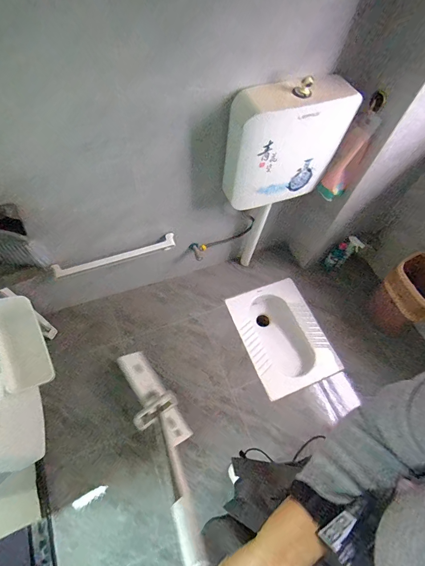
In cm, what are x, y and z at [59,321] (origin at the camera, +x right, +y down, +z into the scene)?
(-70.5, 17.8, 136.5)

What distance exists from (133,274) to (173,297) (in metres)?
0.226

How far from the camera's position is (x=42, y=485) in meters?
1.092

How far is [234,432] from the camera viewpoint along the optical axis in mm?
1240

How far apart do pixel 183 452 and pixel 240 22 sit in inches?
55.06

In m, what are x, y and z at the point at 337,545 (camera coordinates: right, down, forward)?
(0.119, 0.250, 0.281)

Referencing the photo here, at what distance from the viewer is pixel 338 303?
5.465 ft

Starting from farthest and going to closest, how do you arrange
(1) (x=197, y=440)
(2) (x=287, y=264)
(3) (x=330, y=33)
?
(2) (x=287, y=264), (1) (x=197, y=440), (3) (x=330, y=33)

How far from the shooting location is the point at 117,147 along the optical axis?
0.933m

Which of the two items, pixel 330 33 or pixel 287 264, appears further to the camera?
pixel 287 264

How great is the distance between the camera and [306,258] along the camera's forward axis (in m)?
1.616

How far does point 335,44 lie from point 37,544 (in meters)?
1.821

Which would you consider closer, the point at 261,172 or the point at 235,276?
the point at 261,172

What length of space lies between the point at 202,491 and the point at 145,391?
433 mm

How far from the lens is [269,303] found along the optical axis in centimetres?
161.6

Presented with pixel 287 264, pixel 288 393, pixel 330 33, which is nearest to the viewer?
pixel 330 33

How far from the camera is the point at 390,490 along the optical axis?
0.327 metres

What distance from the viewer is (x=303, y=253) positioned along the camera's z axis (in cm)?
159.8

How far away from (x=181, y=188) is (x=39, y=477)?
1.209 metres

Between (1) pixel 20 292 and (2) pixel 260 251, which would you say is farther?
(2) pixel 260 251

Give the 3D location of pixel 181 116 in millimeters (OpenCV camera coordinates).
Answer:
(-99, -527, 935)

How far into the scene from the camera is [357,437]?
360 mm

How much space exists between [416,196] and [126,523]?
1709 millimetres
